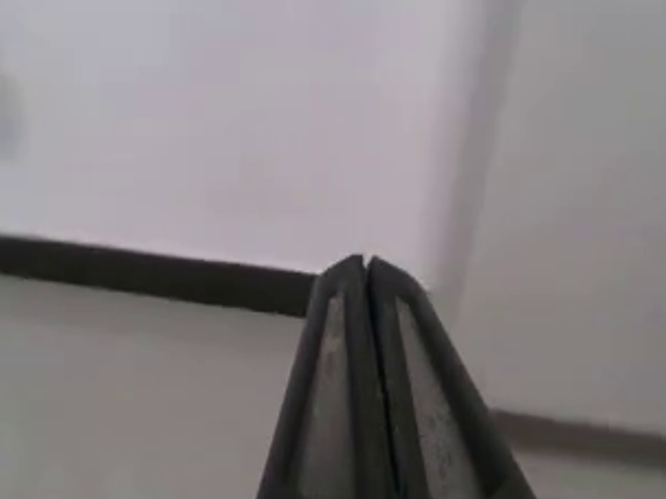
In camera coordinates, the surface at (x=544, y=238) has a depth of 555 millimetres.
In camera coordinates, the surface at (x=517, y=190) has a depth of 535 millimetres.
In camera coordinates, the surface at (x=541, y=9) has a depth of 467 millimetres.
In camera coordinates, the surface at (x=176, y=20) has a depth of 763 millimetres.
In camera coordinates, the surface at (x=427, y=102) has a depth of 770 millimetres.
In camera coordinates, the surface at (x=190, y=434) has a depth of 769 millimetres.
